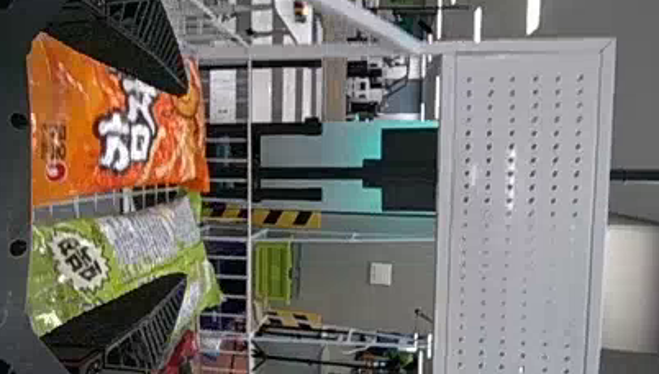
Q1. Depth estimate for the orange bag, please.
A1. 273 mm.

Q2. At which pixel can you see the green bag, and how far away, in mm?
A2. (118,241), 300 mm

